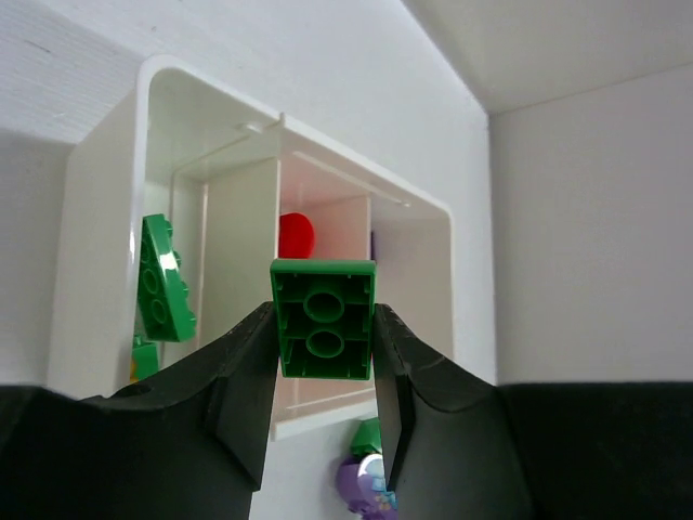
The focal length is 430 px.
Measure how much further back point x=341, y=86 is relative to point x=74, y=41. -> 7.4 inches
Relative to the camera, is point x=160, y=129 nearer than point x=430, y=483? -> no
Which one is more in the foreground, point x=528, y=276 or point x=83, y=356? -> point x=83, y=356
From where this photo was taken, how far away is point x=551, y=257? -> 29.2 inches
What is the Euclidean distance between point x=430, y=483 and point x=551, y=257? -> 30.0 inches
Compute the norm of the vector from point x=160, y=129 to point x=83, y=356. -> 4.0 inches
Compute the norm of the vector from point x=528, y=276 to point x=74, y=41. -> 28.7 inches
